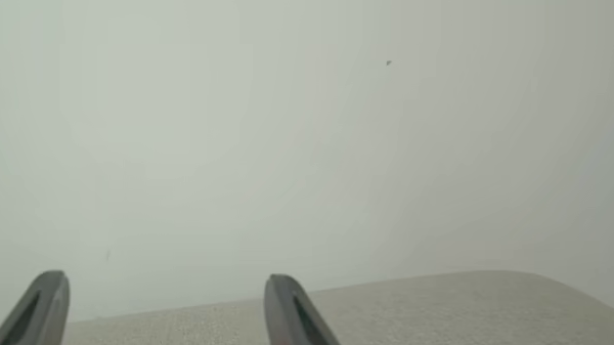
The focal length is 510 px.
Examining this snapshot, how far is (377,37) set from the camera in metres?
0.635

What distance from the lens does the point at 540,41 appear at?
68.6 centimetres

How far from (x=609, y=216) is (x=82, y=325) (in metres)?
0.692

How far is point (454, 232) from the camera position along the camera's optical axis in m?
0.723

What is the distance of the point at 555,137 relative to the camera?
0.722 meters

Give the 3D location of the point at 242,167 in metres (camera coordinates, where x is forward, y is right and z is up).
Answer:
(0.628, -0.080, 0.006)

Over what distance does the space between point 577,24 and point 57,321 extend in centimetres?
72.9

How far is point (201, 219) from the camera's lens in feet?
2.068

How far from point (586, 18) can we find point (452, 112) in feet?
0.597

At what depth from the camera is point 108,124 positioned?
0.574 meters

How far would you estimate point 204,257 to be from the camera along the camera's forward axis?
64.4cm

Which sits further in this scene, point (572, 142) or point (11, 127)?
point (572, 142)

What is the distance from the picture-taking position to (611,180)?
75.9 cm

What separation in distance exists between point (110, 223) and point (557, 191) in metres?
0.577

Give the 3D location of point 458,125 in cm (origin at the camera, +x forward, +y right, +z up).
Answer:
(68.6, 17.7, 5.5)

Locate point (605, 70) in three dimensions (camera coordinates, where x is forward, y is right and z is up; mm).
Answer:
(716, 348, 120)

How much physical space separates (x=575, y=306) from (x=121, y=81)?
49.4 cm

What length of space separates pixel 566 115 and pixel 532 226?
146mm

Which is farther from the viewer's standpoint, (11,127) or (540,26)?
(540,26)

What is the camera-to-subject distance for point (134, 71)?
570 millimetres
